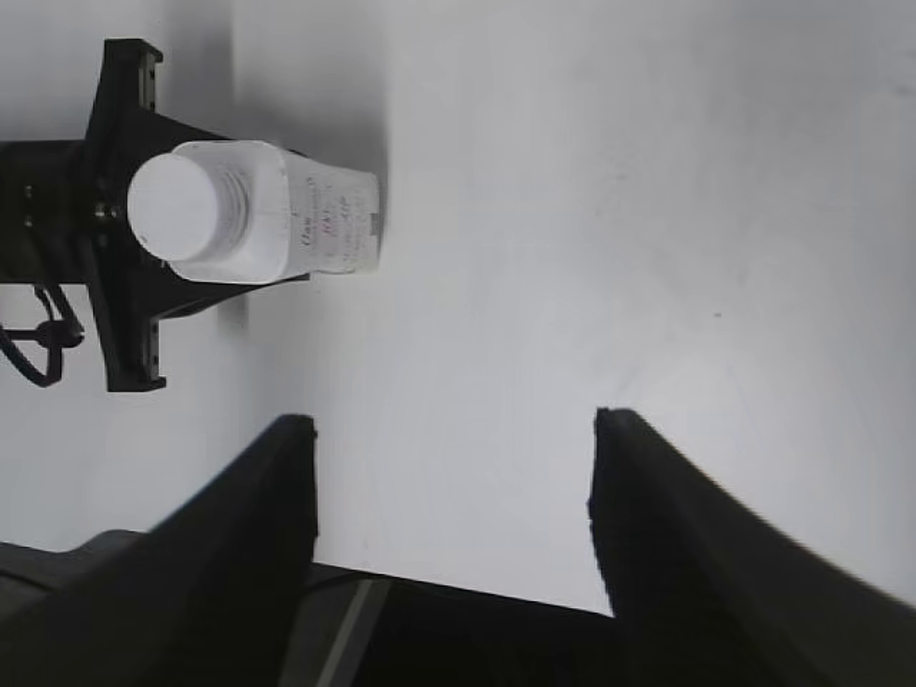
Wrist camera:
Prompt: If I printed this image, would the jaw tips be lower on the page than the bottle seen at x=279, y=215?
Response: yes

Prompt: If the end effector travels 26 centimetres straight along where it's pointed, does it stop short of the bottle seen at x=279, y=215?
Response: no

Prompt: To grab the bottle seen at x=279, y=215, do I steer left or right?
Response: left

